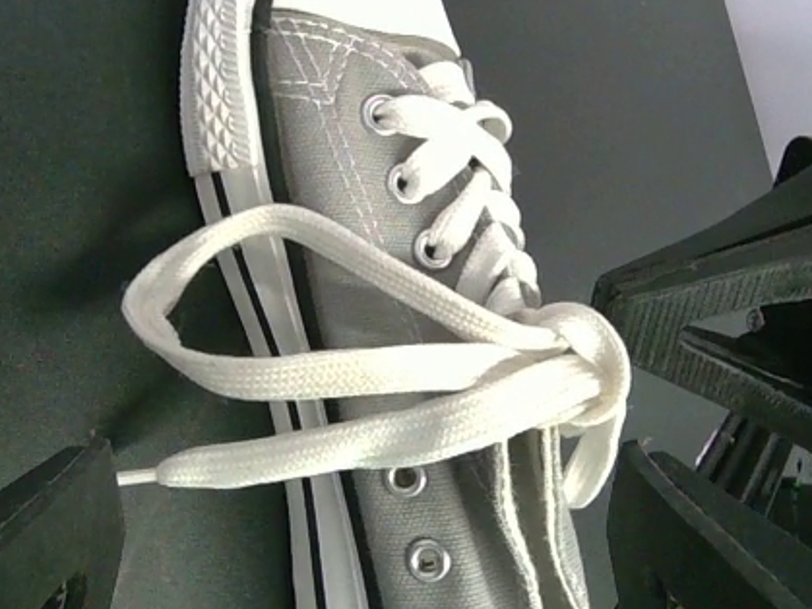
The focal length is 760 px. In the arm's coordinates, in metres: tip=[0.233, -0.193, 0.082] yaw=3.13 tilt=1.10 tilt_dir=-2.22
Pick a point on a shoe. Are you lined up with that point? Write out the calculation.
Shoe: pixel (411, 367)
Where the gripper would land if lowered vertically: (59, 492)
Offset right in the image ≈ 0.033 m
Offset up in the image ≈ 0.021 m
Image right, in the arm's axes = (cos(yaw), sin(yaw)) = (cos(3.13), sin(3.13)) = (-1.000, 0.012)
Image up, in the arm's axes = (-sin(yaw), cos(yaw)) = (-0.012, -1.000)
Move = offset right × image right + offset up × image up = 0.033 × (-1.000, 0.012) + 0.021 × (-0.012, -1.000) = (-0.033, -0.021) m
New position = tip + move = (0.233, -0.193) + (-0.033, -0.021) = (0.200, -0.214) m
Distance to move = √((-0.033)² + (-0.021)²) = 0.039 m
Lined up (within 0.02 m)? 0.039 ≥ 0.02, so no
